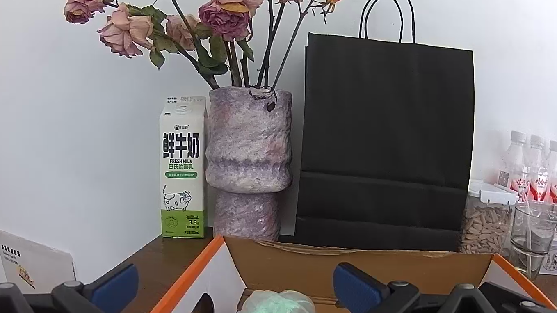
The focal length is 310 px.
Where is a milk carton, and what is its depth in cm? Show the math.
Pixel: (182, 119)
Edge pixels: (181, 236), (183, 96)
Apparent size = sqrt((183 - 181)^2 + (236 - 96)^2) = 140 px
Actual size ≈ 22.5 cm
Depth = focal length * actual size / apparent size = 310 * 22.5 / 140 = 49.8 cm
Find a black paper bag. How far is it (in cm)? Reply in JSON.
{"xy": [387, 130], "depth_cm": 36.7}
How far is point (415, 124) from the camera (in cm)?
35.2
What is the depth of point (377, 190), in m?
0.381
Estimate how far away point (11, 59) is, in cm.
65.7
